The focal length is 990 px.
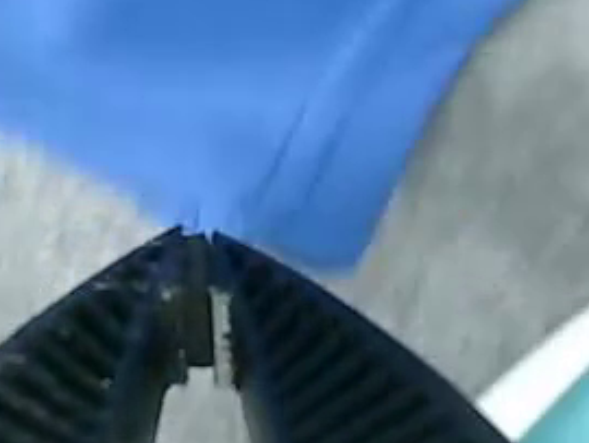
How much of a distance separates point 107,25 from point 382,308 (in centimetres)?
6.9

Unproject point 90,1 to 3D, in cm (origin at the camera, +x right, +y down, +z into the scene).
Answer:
(-3.0, -3.3, 14.4)

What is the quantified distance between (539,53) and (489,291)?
0.045m

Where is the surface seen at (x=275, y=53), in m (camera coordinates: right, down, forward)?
(-0.003, -0.025, 0.148)

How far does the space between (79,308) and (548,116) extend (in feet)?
0.260

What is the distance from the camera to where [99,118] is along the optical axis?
156mm

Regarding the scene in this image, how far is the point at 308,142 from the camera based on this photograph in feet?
0.489

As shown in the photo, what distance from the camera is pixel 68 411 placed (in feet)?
0.332

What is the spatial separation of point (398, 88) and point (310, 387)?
2.26 inches

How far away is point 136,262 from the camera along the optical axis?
0.128m

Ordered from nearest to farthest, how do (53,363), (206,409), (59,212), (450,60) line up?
(53,363) < (450,60) < (59,212) < (206,409)

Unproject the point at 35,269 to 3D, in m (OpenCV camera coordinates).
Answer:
(-0.046, 0.008, 0.175)

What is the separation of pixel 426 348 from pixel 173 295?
0.071m

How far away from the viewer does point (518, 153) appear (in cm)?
15.8

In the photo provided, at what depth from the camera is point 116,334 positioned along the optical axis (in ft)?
0.374

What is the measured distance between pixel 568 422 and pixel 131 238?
77mm

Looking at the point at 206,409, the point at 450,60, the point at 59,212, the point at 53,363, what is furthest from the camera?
the point at 206,409

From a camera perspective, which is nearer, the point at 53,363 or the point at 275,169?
the point at 53,363

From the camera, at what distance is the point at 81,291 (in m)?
0.121

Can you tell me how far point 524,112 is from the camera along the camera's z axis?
6.06 inches

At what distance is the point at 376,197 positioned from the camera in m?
0.156

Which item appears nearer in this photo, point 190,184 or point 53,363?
point 53,363
